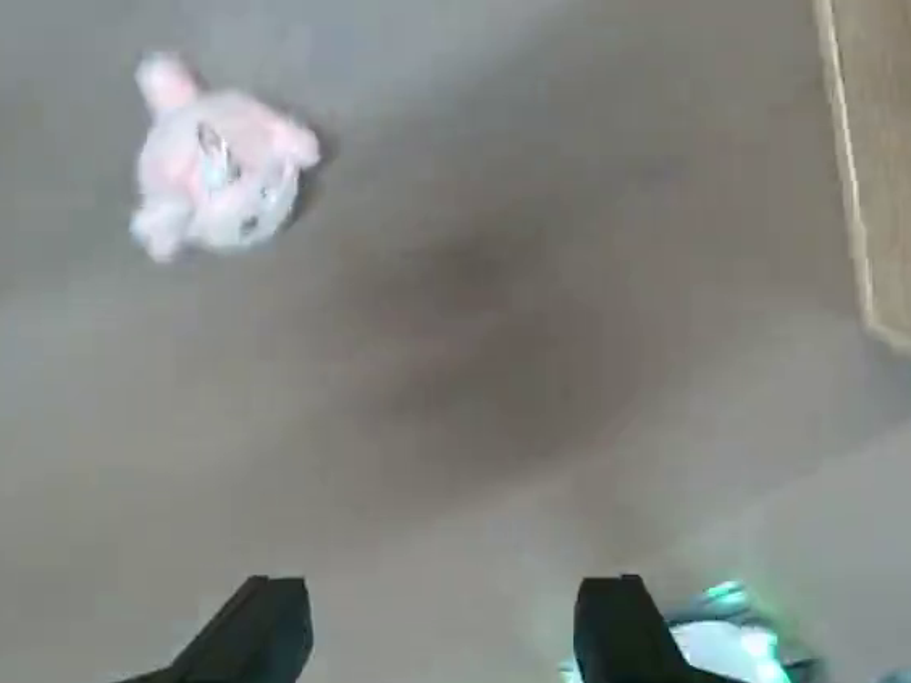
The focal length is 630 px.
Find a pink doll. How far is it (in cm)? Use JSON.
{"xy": [222, 160], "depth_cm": 29.2}
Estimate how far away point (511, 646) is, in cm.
60.2
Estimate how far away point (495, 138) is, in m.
0.384
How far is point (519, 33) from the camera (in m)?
0.360
